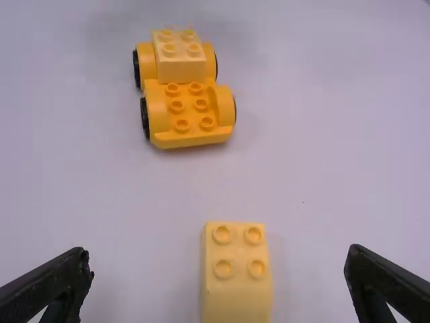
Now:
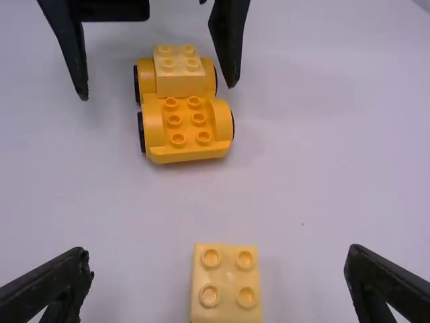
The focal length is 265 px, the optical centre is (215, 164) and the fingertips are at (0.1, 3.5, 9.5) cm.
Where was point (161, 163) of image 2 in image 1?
[166, 149]
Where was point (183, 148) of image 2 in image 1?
[187, 133]
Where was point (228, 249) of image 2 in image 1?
[238, 226]
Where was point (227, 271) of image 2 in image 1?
[238, 246]
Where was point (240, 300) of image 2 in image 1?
[251, 271]
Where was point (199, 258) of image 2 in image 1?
[211, 235]
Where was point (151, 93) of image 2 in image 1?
[152, 79]
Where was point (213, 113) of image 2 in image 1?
[215, 99]
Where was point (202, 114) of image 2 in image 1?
[204, 99]
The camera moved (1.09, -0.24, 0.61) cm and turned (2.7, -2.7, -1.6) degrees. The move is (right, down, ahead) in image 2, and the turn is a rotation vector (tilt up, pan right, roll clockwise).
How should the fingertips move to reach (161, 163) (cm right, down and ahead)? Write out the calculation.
In image 1: (166, 149)
Lens distortion: small
Without the rotation = (166, 149) rotated by (-2.7, 2.7, 1.6) degrees = (179, 160)
Disparity in x = 179 − 161 = 18 px
Pixels from centre = 179 − 215 = -36 px
Depth = (focal length × move right − pixels from centre × move ahead) / disparity = (265 × 1.09 − (-36) × 0.61) / 18 = (288.85 − (-21.96)) / 18 = 310.81 / 18 = 17.3 cm
Right of the camera = (x − centre x) × depth / focal length = (161 − 215) × 17.3 / 265 = -3.5 cm
Down from the camera = (y − centre y) × depth / focal length = (163 − 164) × 17.3 / 265 = -0.1 cm
Offset = (right, down, depth) − fingertips = (-3.5, -0.1, 17.3) − (0.1, 3.5, 9.5) = (-3.6, -3.6, 7.8) cm
If I closed now, would that point be between the fingertips? no
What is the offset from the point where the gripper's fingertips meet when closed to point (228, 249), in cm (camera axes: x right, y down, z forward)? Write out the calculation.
In image 1: (238, 226)
Lens distortion: small
Without the rotation = (238, 226) rotated by (-2.7, 2.7, 1.6) degrees = (249, 240)
Disparity in x = 249 − 228 = 21 px
Pixels from centre = 249 − 215 = 34 px
Depth = (focal length × move right − pixels from centre × move ahead) / disparity = (265 × 1.09 − 34 × 0.61) / 21 = (288.85 − 20.74) / 21 = 268.11 / 21 = 12.8 cm
Right of the camera = (x − centre x) × depth / focal length = (228 − 215) × 12.8 / 265 = 0.6 cm
Down from the camera = (y − centre y) × depth / focal length = (249 − 164) × 12.8 / 265 = 4.1 cm
Offset = (right, down, depth) − fingertips = (0.6, 4.1, 12.8) − (0.1, 3.5, 9.5) = (0.5, 0.6, 3.3) cm
If I closed now, would that point be between the fingertips? no
